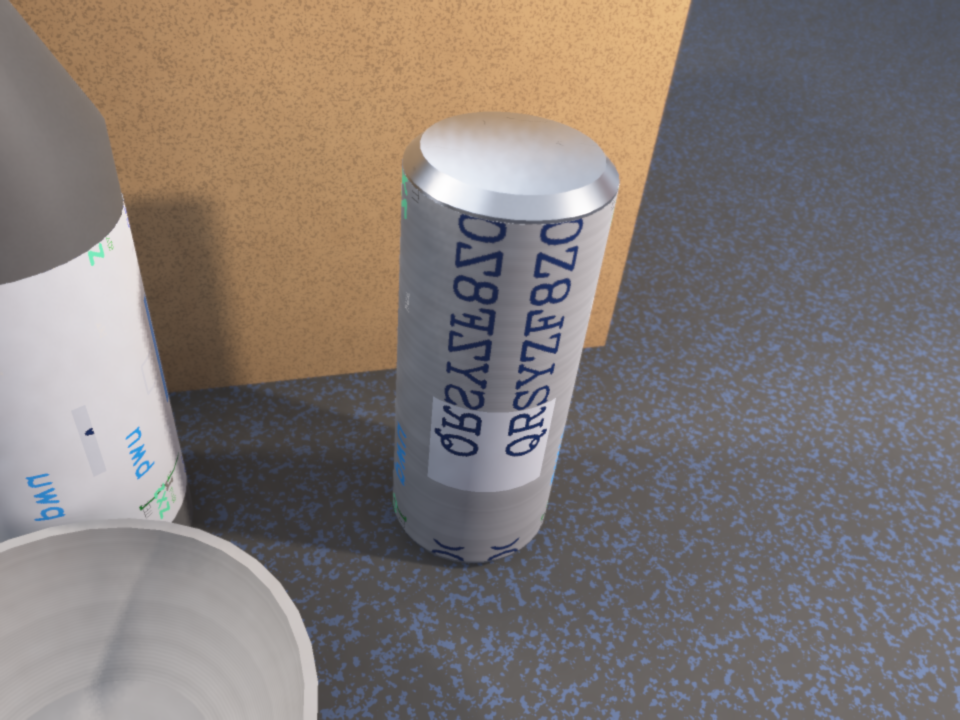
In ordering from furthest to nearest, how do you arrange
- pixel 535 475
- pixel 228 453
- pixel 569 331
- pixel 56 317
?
pixel 228 453 > pixel 535 475 > pixel 569 331 > pixel 56 317

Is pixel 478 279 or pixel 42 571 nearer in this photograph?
pixel 478 279

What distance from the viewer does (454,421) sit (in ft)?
0.69

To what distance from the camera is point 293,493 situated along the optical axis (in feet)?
0.89

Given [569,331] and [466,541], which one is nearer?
[569,331]

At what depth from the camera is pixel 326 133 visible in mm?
252

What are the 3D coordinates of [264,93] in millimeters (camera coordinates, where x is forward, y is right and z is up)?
(239, -66, 82)

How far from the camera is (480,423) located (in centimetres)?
20.9

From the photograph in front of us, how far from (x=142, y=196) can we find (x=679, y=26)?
0.609 feet

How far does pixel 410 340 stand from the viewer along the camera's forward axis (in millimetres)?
206

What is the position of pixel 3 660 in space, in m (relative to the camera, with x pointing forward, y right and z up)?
(0.201, -0.123, -0.078)

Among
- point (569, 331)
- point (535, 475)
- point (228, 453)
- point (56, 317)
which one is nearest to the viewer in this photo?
point (56, 317)

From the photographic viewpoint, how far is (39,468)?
19.2cm

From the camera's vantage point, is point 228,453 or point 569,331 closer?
point 569,331

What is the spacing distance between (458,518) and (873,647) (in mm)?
137

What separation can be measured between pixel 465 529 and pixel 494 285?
3.59 inches

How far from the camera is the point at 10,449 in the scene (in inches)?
7.30

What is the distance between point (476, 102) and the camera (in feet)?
0.85

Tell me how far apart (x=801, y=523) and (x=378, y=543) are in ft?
0.50

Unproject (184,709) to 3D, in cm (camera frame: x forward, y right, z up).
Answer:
(20.6, -7.9, -9.3)

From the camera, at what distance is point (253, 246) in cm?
27.1

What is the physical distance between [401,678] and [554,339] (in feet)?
0.36

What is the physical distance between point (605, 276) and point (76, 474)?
0.21 m
